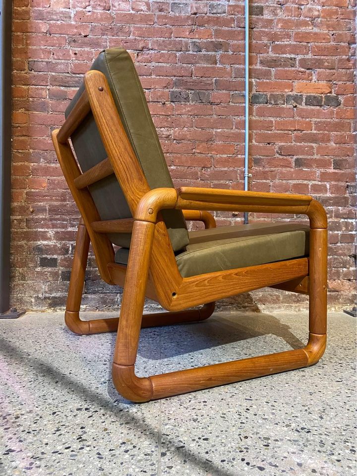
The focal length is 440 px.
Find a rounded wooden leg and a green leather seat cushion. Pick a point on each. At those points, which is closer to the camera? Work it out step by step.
Rounded wooden leg: at (318, 295), depth ≈ 138.6 cm
Green leather seat cushion: at (139, 144), depth ≈ 115.6 cm
Comparison: 115.6 < 138.6
Answer: green leather seat cushion
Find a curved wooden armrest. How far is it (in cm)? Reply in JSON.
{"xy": [228, 203], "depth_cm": 123.3}
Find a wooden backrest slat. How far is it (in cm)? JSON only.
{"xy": [74, 118], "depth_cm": 131.5}
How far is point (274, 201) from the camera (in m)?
1.293
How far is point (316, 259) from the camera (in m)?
1.386
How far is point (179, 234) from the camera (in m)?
1.227
